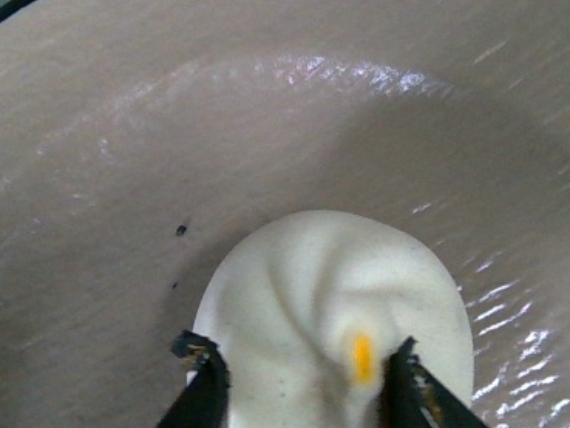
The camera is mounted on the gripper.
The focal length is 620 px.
[request] How far back from the lens is pixel (391, 223) in millimetres? A rough figure will do. Spell it out.
[reply] one hundred thirty-eight millimetres
[request] Camera distance of pixel (306, 326) in millimetres? A rough figure will do. Spell it out.
[reply] ninety-six millimetres
[request] Say the depth of pixel (179, 13). (in millimetres) A rough figure will do. Spell it out.
[reply] one hundred thirty-nine millimetres
[request] Which object lies further away from the lens, pixel (326, 241) or pixel (478, 278)?
[reply] pixel (478, 278)
[request] need distance pixel (326, 241) to pixel (441, 251)
(in millimetres) A rough figure will do. Spell it out.
[reply] thirty-eight millimetres
